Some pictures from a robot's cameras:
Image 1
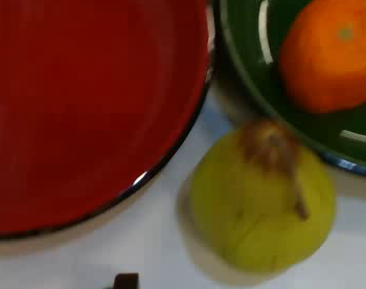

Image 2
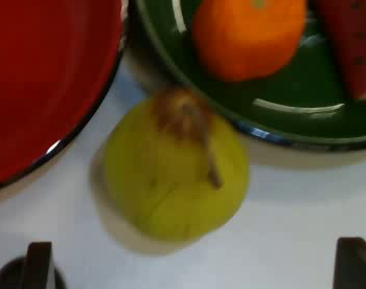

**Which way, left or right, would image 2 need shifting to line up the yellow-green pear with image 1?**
right

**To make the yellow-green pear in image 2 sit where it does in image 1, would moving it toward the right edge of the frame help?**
yes

